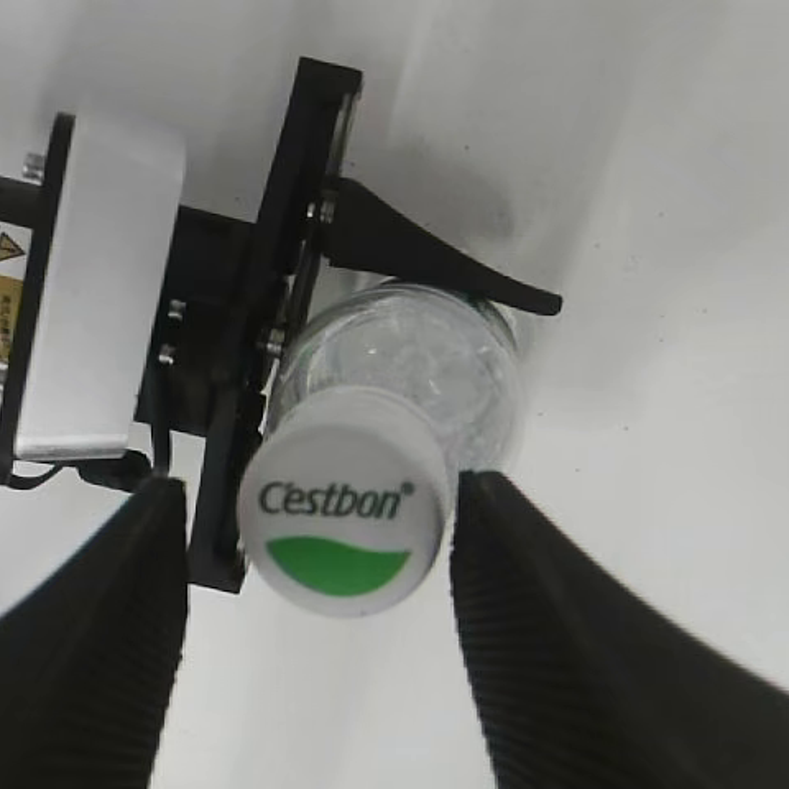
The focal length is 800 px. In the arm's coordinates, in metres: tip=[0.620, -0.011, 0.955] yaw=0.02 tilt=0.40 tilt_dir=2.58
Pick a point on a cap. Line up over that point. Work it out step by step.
Cap: at (342, 526)
Where the gripper would land: (322, 533)
Gap right in the picture ~ 0.004 m
Gap up in the picture ~ 0.003 m
Picture right, in the arm's axes = (cos(yaw), sin(yaw)) = (cos(0.02), sin(0.02)) = (1.000, 0.020)
Picture up, in the arm's axes = (-sin(yaw), cos(yaw)) = (-0.020, 1.000)
Move = gap right * picture right + gap up * picture up = 0.004 * (1.000, 0.020) + 0.003 * (-0.020, 1.000) = (0.004, 0.003) m
Target = tip + move = (0.620, -0.011) + (0.004, 0.003) = (0.624, -0.008) m
Distance to move = sqrt(0.004**2 + 0.003**2) = 0.005 m
Lined up to begin with (within 0.02 m)? 0.005 < 0.02, so yes
